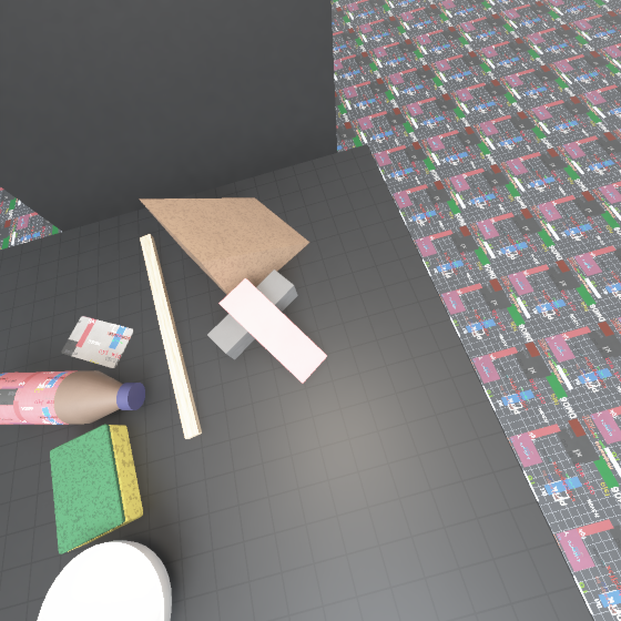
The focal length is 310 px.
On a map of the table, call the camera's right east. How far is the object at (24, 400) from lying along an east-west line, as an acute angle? Around 0 degrees.
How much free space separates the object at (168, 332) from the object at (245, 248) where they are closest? Around 4 cm.
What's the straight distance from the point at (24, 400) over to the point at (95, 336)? Around 11 cm.
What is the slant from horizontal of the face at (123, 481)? Around 89 degrees.
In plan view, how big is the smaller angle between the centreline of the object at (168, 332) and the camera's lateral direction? Around 67 degrees.
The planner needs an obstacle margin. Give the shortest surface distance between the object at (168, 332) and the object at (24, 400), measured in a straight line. Around 3 cm.
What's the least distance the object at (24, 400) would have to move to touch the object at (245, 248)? Around 14 cm.
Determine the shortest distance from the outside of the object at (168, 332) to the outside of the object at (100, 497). Around 6 cm.
